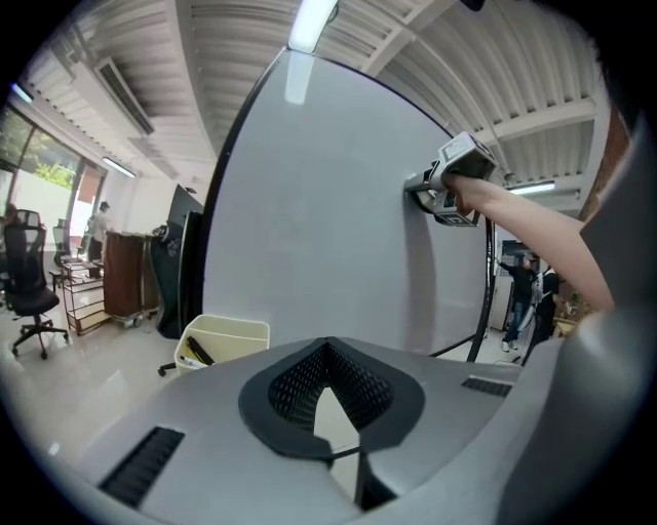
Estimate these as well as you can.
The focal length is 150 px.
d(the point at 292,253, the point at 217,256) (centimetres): 13
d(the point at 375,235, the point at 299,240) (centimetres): 16
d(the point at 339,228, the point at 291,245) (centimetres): 10
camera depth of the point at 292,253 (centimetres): 26
